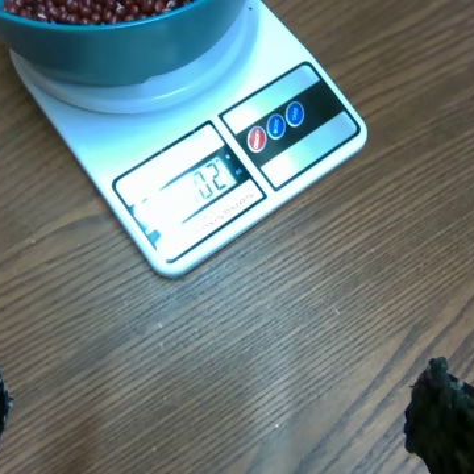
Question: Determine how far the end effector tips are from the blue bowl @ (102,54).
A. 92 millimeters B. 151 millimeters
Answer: B

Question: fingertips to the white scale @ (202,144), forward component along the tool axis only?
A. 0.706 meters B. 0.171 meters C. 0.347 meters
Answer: B

